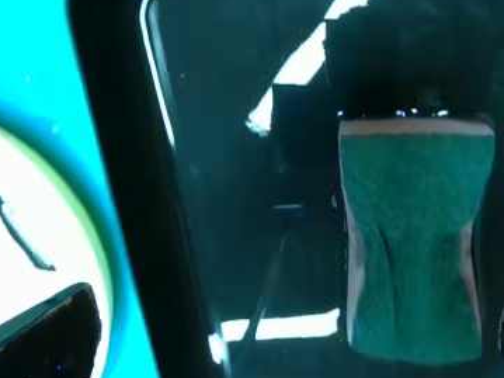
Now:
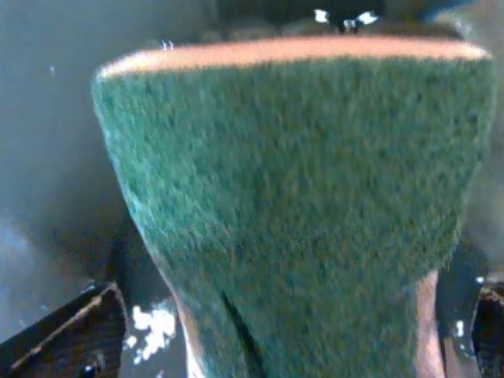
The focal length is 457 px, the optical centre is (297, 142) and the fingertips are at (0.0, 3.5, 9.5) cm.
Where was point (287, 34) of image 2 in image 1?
[408, 114]
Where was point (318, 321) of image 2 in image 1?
[420, 237]
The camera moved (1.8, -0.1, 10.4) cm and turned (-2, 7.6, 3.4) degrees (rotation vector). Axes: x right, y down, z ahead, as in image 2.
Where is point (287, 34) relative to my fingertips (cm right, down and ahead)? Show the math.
Match in image 1: (408, 114)
Lens distortion: small
Corrected for the turn = (408, 114) rotated by (2, -7.6, -3.4) degrees = (343, 94)
Shift in y = 94 - 34 = 60 px
Pixels from centre = 94 - 142 = -48 px
Depth = (focal length * move down - pixels from centre * move ahead) / shift = (457 * (-0.1) - (-48) * 10.4) / 60 = (-45.7 - (-499.2)) / 60 = 453.5 / 60 = 7.6 cm
Right of the camera = (x - centre x) * depth / focal length = (287 - 297) * 7.6 / 457 = -0.2 cm
Down from the camera = (y - centre y) * depth / focal length = (34 - 142) * 7.6 / 457 = -1.8 cm
Offset = (right, down, depth) - fingertips = (-0.2, -1.8, 7.6) - (0.0, 3.5, 9.5) = (-0.2, -5.3, -1.9) cm
Would the fingertips close on that exact spot? no
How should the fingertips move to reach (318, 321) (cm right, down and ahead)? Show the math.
Match in image 1: (420, 237)
Lens distortion: small
Corrected for the turn = (420, 237) rotated by (2, -7.6, -3.4) degrees = (361, 213)
Shift in y = 213 - 321 = -108 px
Pixels from centre = 213 - 142 = 71 px
Depth = (focal length * move down - pixels from centre * move ahead) / shift = (457 * (-0.1) - 71 * 10.4) / (-108) = (-45.7 - 738.4) / (-108) = -784.1 / (-108) = 7.3 cm
Right of the camera = (x - centre x) * depth / focal length = (318 - 297) * 7.3 / 457 = 0.3 cm
Down from the camera = (y - centre y) * depth / focal length = (321 - 142) * 7.3 / 457 = 2.9 cm
Offset = (right, down, depth) - fingertips = (0.3, 2.9, 7.3) - (0.0, 3.5, 9.5) = (0.3, -0.6, -2.2) cm
Would the fingertips close on that exact spot? maybe
